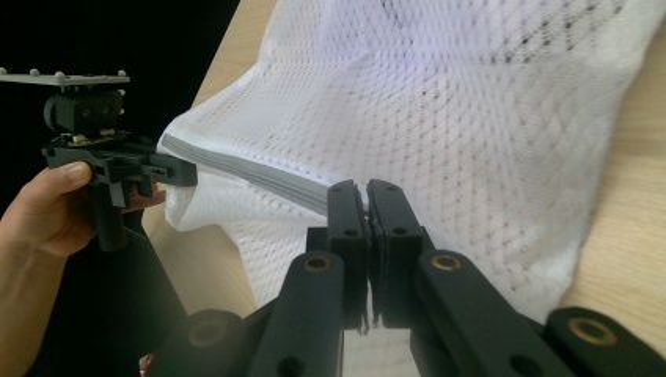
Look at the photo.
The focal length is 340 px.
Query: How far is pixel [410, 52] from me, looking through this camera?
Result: 18.5 cm.
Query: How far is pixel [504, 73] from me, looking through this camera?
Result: 14.4 cm.
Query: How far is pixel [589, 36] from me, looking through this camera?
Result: 12.3 cm.
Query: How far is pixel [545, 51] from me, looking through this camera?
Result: 13.2 cm.
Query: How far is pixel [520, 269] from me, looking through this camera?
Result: 10.3 cm.
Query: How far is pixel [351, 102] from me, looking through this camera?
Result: 19.7 cm.
